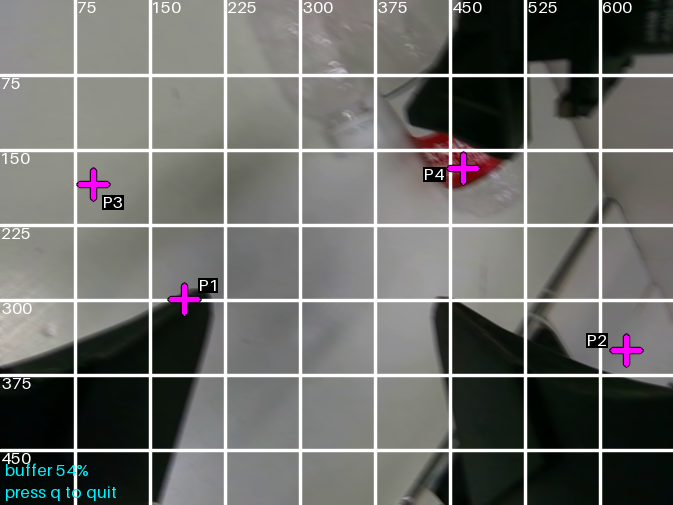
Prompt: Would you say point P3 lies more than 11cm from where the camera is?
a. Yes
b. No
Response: a

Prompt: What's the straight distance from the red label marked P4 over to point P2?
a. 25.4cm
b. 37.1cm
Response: b

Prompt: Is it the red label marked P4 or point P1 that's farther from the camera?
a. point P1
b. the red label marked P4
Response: b

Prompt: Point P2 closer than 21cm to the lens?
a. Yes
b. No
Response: b

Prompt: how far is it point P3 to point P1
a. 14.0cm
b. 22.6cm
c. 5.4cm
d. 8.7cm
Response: a

